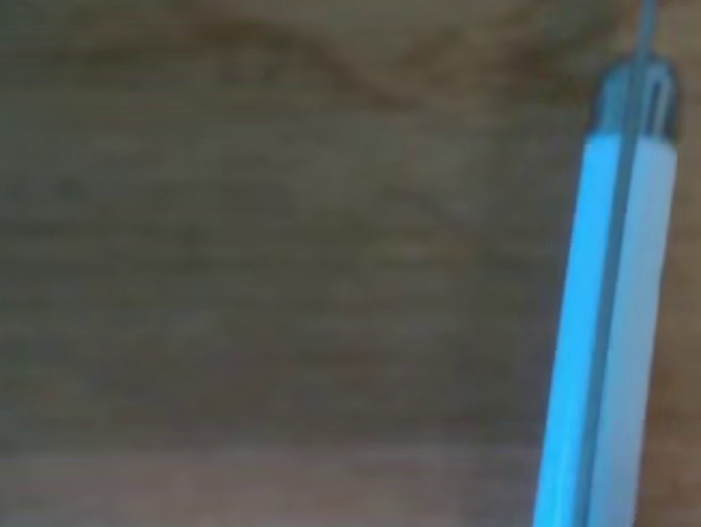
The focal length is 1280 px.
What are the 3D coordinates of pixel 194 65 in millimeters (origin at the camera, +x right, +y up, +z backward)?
(-25, 32, -210)

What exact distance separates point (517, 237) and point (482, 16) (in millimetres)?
38

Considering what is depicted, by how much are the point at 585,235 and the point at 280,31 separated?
2.45 inches

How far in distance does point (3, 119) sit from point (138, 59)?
0.076 feet

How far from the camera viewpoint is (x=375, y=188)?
0.667 ft

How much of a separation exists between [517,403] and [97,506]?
64 mm

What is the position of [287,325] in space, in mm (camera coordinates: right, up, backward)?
(-10, -10, -198)

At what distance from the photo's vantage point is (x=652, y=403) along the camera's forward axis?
7.56 inches

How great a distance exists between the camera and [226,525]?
19.0cm

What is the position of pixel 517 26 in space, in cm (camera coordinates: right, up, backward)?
(2.7, 3.9, -20.9)

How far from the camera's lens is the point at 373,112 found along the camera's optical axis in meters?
0.207

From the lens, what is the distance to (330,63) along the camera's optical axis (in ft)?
0.686

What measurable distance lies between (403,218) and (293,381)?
3.1 cm

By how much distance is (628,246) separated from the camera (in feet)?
0.598

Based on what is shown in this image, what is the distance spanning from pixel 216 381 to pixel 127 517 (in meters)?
0.023

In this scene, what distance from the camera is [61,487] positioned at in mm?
193

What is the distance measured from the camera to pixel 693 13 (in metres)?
0.208

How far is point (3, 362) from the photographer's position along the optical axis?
0.198 m
